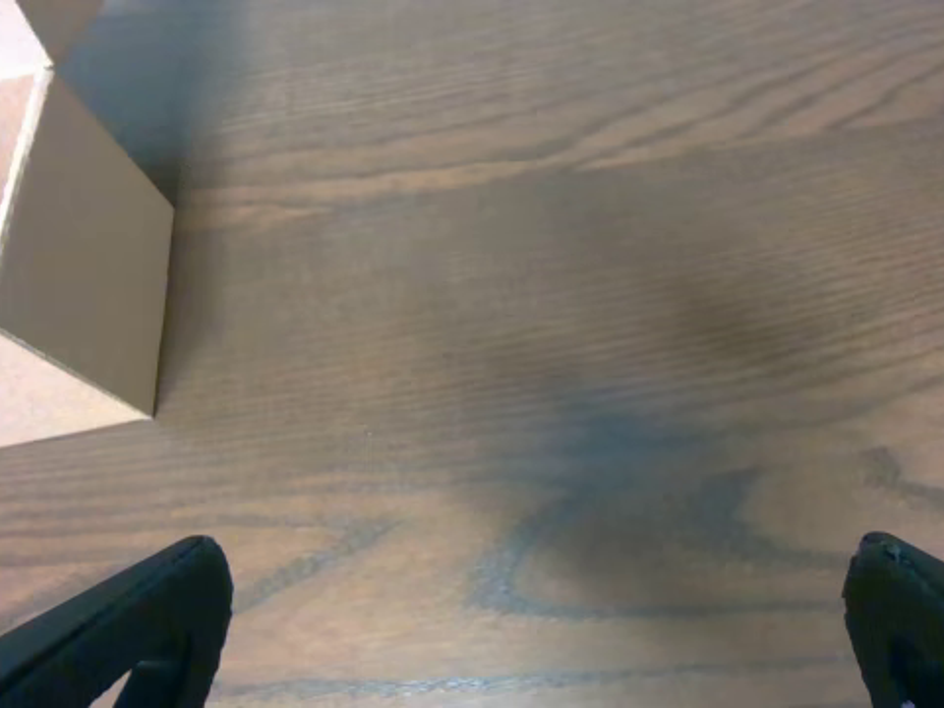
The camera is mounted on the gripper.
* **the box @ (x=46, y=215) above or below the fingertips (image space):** above
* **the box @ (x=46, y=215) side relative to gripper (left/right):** left
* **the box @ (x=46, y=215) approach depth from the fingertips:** 19 centimeters
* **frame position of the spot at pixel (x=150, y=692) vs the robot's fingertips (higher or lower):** lower
